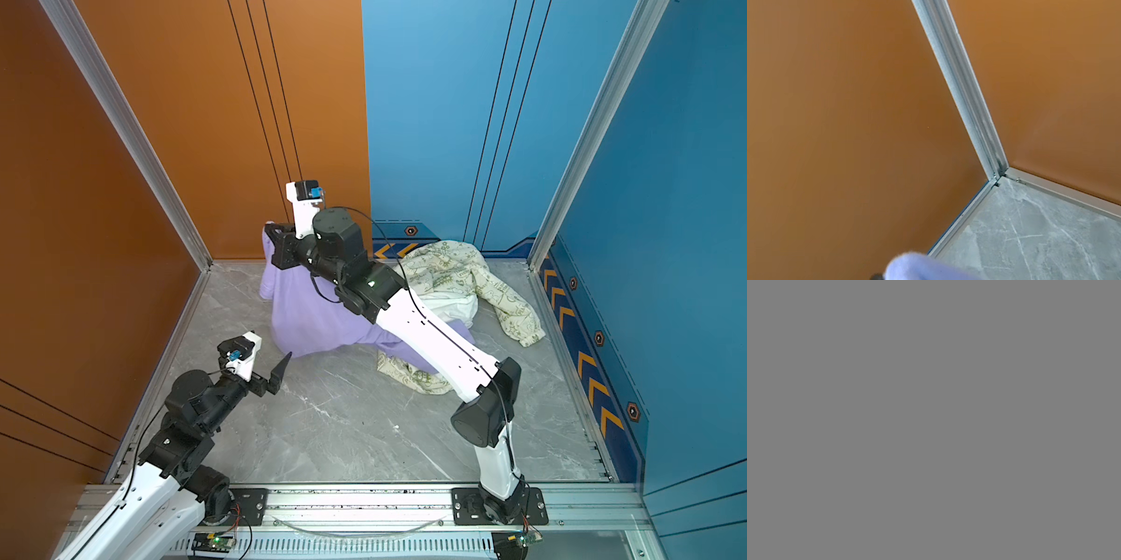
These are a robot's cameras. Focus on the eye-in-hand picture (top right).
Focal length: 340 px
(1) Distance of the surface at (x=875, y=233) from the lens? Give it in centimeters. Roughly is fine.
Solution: Roughly 68 centimeters from the viewpoint.
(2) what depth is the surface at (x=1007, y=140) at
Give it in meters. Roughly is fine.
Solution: The surface at (x=1007, y=140) sits about 0.79 meters away.
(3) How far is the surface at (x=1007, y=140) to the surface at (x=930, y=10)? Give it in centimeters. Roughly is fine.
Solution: Around 32 centimeters.
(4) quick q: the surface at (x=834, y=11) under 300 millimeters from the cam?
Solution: no
